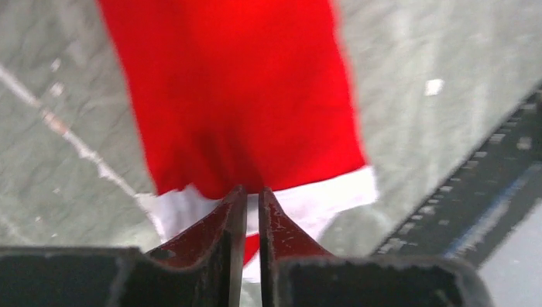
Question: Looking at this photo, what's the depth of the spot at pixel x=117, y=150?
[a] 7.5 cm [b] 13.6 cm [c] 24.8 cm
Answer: b

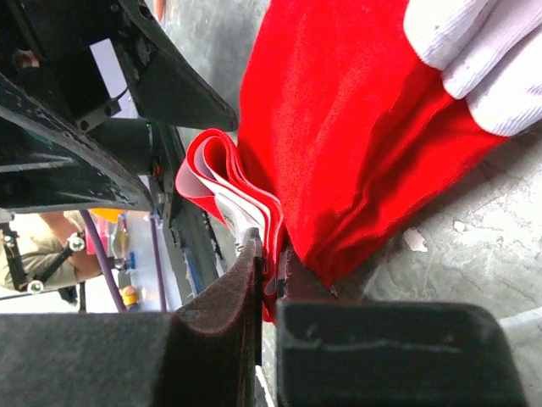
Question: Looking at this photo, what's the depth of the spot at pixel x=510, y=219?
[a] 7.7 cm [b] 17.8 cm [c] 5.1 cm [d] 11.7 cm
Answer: a

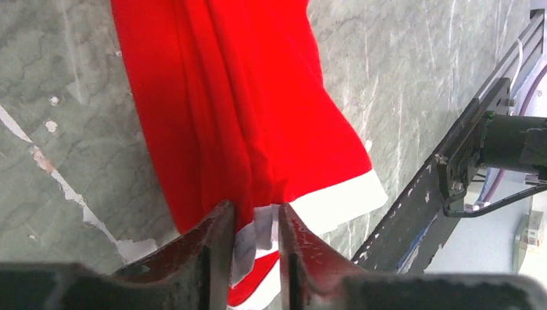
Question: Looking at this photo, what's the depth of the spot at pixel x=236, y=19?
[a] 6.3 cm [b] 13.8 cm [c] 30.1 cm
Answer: b

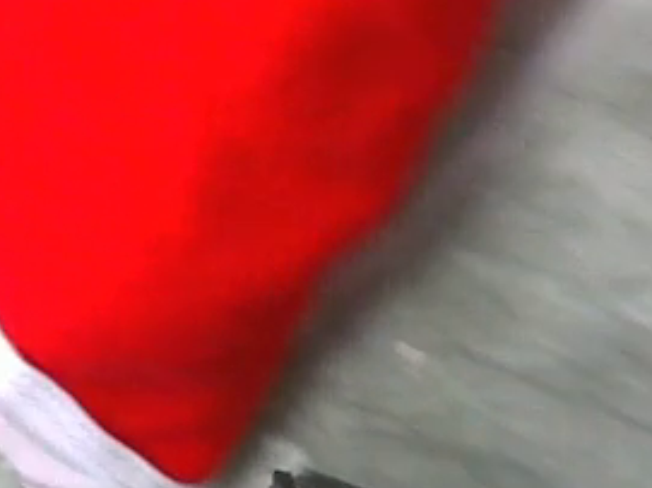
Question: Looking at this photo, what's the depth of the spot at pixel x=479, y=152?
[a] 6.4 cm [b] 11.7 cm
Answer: b

